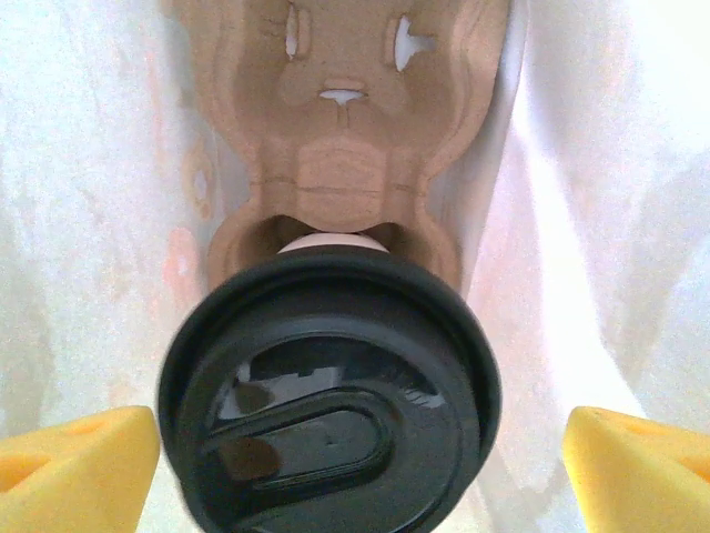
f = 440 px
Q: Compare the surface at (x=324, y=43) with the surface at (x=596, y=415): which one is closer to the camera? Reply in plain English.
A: The surface at (x=596, y=415) is closest.
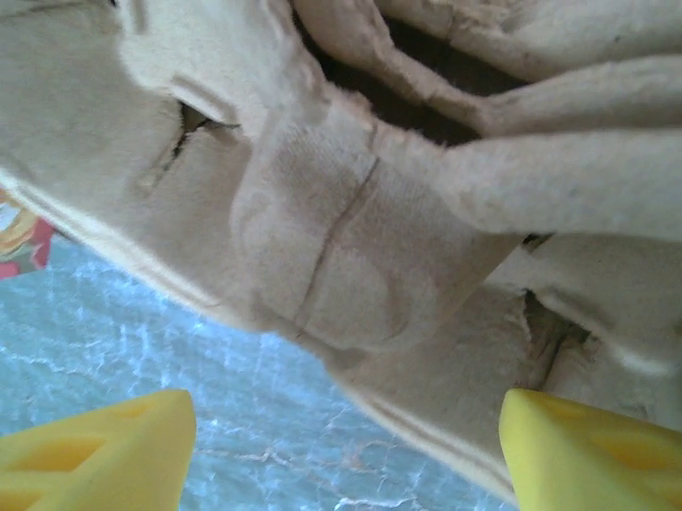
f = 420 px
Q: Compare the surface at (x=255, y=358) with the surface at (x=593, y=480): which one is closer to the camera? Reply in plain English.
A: The surface at (x=593, y=480) is closest.
